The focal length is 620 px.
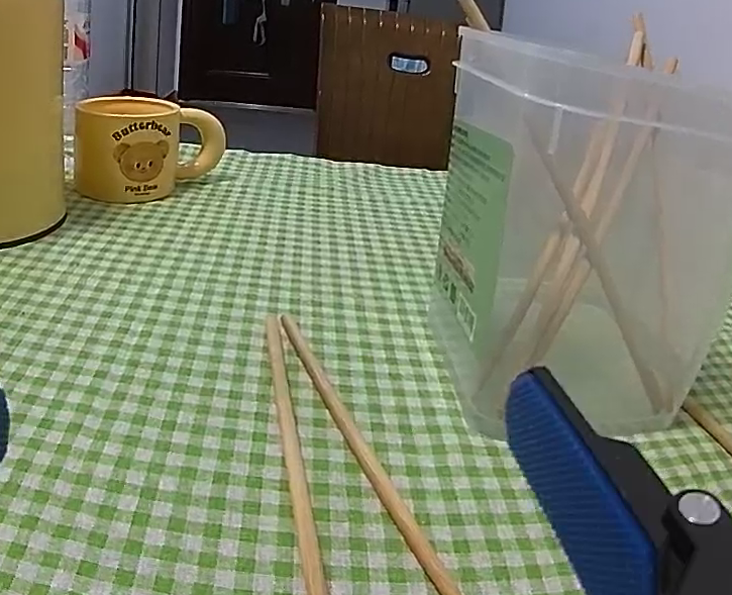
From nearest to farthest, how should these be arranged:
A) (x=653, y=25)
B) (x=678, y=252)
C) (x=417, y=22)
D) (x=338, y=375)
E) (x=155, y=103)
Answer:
(x=678, y=252)
(x=338, y=375)
(x=155, y=103)
(x=417, y=22)
(x=653, y=25)

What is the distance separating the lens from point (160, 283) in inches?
14.93

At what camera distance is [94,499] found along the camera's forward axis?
21.5 cm

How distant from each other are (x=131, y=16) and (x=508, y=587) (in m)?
3.586

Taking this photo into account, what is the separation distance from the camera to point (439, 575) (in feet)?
0.688

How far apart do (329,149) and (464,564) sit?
45.62 inches

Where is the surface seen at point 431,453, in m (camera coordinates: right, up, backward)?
(0.031, -0.071, -0.276)

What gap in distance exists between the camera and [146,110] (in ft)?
1.736

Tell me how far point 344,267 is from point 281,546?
9.98 inches

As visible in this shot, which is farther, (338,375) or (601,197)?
(338,375)

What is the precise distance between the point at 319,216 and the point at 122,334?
0.242 meters

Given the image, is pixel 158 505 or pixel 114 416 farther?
pixel 114 416

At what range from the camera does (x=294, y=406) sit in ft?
0.964

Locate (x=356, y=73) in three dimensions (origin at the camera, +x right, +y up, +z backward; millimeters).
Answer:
(-11, 468, -1248)

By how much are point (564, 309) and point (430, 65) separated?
1.117 metres

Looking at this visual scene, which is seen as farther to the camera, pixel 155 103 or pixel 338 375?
pixel 155 103

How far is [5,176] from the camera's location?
1.195 ft

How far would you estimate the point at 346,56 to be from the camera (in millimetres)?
1237

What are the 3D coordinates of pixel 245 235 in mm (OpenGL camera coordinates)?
(-91, 47, -466)

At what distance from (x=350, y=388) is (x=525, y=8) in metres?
2.729

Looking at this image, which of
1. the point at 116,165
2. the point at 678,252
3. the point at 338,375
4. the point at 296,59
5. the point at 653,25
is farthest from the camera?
the point at 296,59

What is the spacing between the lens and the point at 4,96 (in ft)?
1.120

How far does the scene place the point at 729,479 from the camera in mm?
273
